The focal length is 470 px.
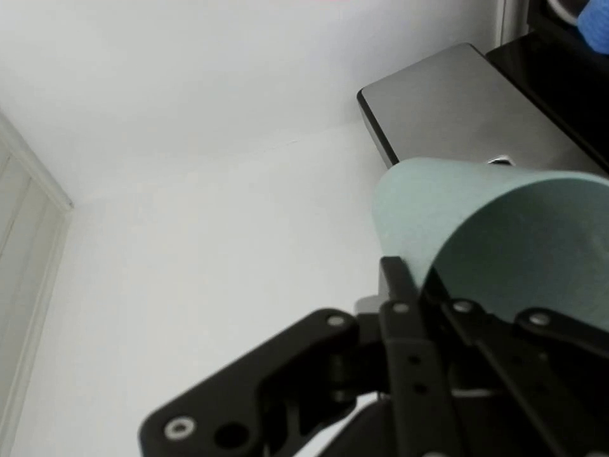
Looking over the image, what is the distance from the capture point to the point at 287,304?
1.822 feet

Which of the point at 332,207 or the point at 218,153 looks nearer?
the point at 332,207

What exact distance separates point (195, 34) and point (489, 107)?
384 millimetres

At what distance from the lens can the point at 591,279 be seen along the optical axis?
17.5 cm

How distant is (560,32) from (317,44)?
1.003 ft

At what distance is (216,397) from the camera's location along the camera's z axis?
9.2cm

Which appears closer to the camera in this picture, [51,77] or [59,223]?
[51,77]

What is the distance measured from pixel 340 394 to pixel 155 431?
5.4 cm

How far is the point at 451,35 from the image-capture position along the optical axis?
664mm

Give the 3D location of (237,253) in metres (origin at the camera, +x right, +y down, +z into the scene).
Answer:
(-0.090, 0.034, 0.631)

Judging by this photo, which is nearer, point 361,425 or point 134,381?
point 361,425

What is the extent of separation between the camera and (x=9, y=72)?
0.632 meters

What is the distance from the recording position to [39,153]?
2.366 feet

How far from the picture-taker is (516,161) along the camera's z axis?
1.497ft

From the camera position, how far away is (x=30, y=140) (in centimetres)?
70.5

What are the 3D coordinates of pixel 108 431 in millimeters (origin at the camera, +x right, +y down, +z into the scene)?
(-215, 224, 521)

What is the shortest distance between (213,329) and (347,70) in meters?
0.409
